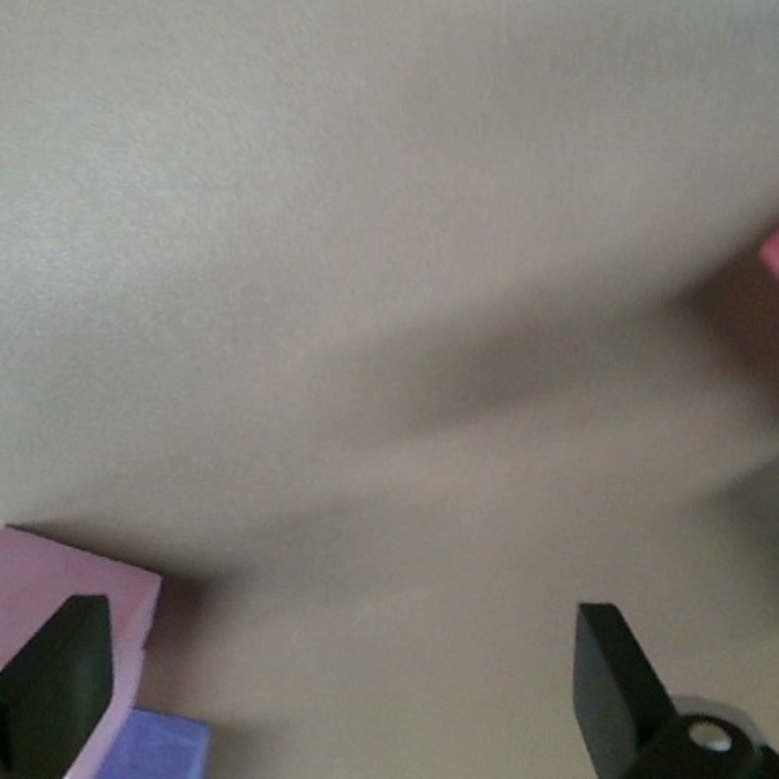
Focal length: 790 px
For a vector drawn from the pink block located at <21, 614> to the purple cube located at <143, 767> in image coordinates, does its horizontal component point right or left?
right

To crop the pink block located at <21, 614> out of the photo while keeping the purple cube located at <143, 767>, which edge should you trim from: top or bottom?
top

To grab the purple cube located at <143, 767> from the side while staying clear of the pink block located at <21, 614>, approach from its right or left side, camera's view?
right

